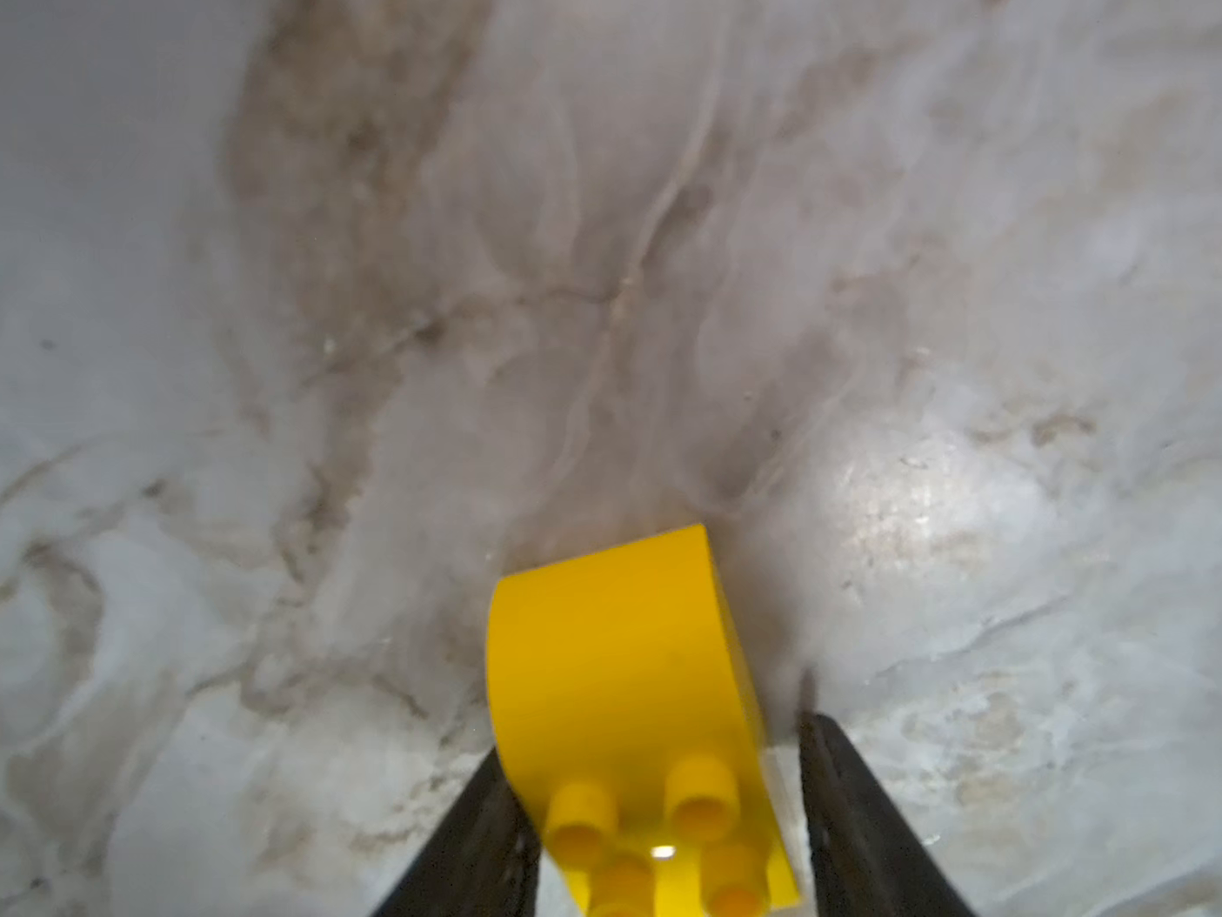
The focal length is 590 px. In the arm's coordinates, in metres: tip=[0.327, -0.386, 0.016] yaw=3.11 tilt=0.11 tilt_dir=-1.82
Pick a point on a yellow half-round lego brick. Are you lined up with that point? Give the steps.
Yellow half-round lego brick: at (617, 668)
Going straight down, the gripper lands at: (675, 747)
Error right in the image ≈ -0.008 m
Error up in the image ≈ 0.027 m
Image right, in the arm's axes = (cos(yaw), sin(yaw)) = (cos(3.11), sin(3.11)) = (-1.000, 0.032)
Image up, in the arm's axes = (-sin(yaw), cos(yaw)) = (-0.032, -1.000)
Move = error right × image right + error up × image up = -0.008 × (-1.000, 0.032) + 0.027 × (-0.032, -1.000) = (0.007, -0.027) m
Goal = tip + move = (0.327, -0.386) + (0.007, -0.027) = (0.334, -0.413) m
Length of the move = √(0.007² + (-0.027)²) = 0.028 m
Lined up (within 0.02 m)? 0.028 ≥ 0.02, so no
